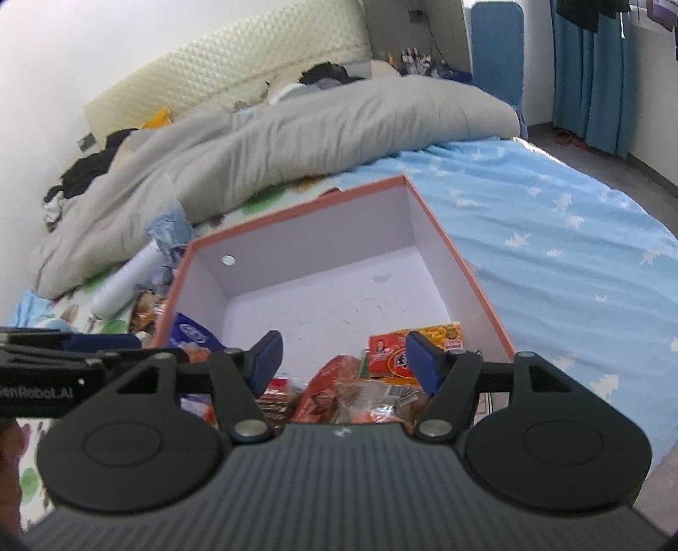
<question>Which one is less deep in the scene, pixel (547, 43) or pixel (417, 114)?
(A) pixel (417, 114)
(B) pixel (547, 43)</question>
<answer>(A) pixel (417, 114)</answer>
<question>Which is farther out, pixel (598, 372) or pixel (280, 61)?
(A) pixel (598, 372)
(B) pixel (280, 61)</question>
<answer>(B) pixel (280, 61)</answer>
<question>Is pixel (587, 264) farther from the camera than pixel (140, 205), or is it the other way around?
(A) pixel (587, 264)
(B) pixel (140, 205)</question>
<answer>(B) pixel (140, 205)</answer>
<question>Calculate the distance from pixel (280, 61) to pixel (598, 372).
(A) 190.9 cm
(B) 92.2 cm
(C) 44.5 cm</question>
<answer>(A) 190.9 cm</answer>
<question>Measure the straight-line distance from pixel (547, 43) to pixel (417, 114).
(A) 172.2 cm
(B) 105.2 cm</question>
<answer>(A) 172.2 cm</answer>
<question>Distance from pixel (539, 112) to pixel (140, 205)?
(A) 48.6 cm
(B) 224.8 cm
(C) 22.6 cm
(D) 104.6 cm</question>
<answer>(B) 224.8 cm</answer>
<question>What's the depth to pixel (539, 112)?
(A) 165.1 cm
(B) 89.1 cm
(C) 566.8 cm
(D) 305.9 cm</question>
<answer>(A) 165.1 cm</answer>
